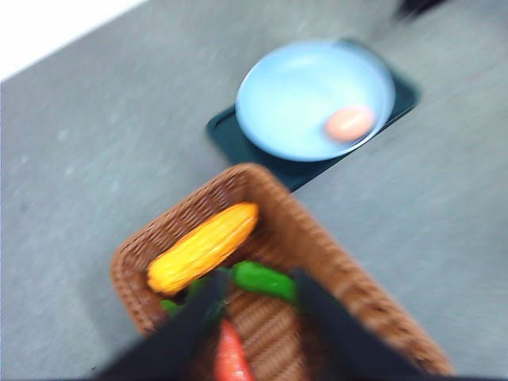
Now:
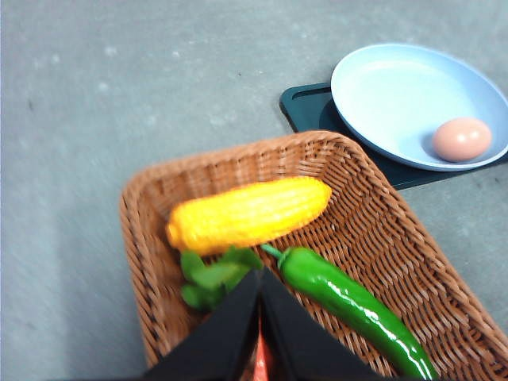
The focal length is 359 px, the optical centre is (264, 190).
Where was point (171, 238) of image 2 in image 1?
[153, 288]
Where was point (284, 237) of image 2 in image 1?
[235, 250]
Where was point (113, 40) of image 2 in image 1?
[61, 124]
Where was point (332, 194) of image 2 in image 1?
[259, 208]
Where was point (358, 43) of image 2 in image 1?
[259, 47]
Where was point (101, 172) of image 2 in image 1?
[94, 244]
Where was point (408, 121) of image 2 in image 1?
[310, 114]
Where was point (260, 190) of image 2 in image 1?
[202, 231]
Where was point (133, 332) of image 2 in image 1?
hidden
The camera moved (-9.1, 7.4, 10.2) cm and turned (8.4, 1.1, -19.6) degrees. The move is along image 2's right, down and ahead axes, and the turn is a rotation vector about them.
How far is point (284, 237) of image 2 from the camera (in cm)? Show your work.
In image 1: (235, 250)
Lens distortion: small
With the camera's turn undone = (235, 250) rotated by (-8.4, -1.1, 19.6) degrees = (199, 290)
Shift in x = 199 − 284 = -85 px
Pixels from centre = 199 − 264 = -65 px
Depth = (focal length × move right − pixels from centre × move ahead) / shift = (359 × (-9.1) − (-65) × 10.2) / (-85) = (-3266.9 − (-663)) / (-85) = -2603.9 / (-85) = 30.6 cm
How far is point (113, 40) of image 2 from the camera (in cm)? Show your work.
In image 1: (61, 124)
Lens distortion: small
With the camera's turn undone = (61, 124) rotated by (-8.4, -1.1, 19.6) degrees = (83, 112)
Shift in y = 112 − 40 = 72 px
Pixels from centre = 112 − 190 = -78 px
Depth = (focal length × move down − pixels from centre × move ahead) / shift = (359 × 7.4 − (-78) × 10.2) / 72 = (2656.6 − (-795.6)) / 72 = 3452.2 / 72 = 47.9 cm
